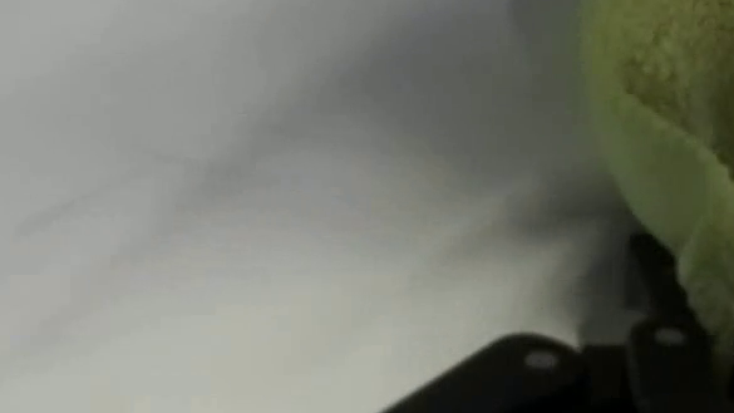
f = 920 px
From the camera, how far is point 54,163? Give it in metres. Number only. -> 0.177
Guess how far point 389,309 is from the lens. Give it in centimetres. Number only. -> 18.1
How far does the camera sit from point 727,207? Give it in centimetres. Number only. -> 14.4
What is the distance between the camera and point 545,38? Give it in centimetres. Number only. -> 15.8
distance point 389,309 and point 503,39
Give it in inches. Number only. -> 2.3
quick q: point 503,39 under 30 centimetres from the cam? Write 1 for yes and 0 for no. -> 1
